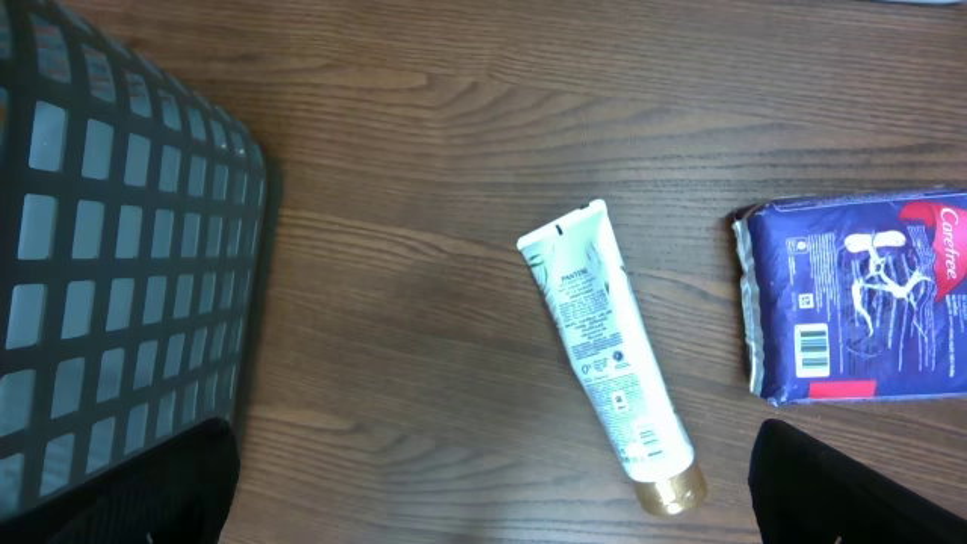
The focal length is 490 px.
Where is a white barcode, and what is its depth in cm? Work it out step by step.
Location: (813, 331)
Endpoints: (812, 324), (812, 377)
Span in pixels = 377 − 324 = 53 px
Physical span ≈ 3.3 cm
Depth = focal length × physical span / span in pixels = 490 × 3.3 / 53 = 30.5 cm
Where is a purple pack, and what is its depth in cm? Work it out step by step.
Location: (854, 259)
Endpoints: (849, 196), (859, 399)
Span in pixels = √((859 − 849)² + (399 − 196)²) = 203 px
Physical span ≈ 12.4 cm
Depth = focal length × physical span / span in pixels = 490 × 12.4 / 203 = 29.9 cm
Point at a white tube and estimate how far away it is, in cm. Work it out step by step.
Location: (568, 250)
Endpoints: (558, 219), (688, 507)
Span in pixels = √((688 − 558)² + (507 − 219)²) = 316 px
Physical span ≈ 21.4 cm
Depth = focal length × physical span / span in pixels = 490 × 21.4 / 316 = 33.2 cm
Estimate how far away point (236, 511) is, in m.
0.42
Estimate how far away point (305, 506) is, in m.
0.41
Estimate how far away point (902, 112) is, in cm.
33.9
